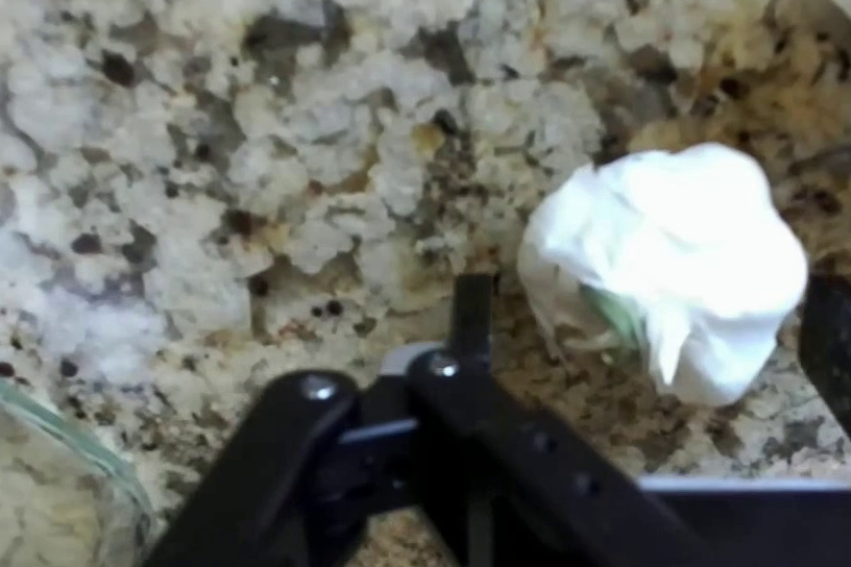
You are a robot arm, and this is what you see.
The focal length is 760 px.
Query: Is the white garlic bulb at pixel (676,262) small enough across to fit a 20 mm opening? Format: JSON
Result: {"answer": false}
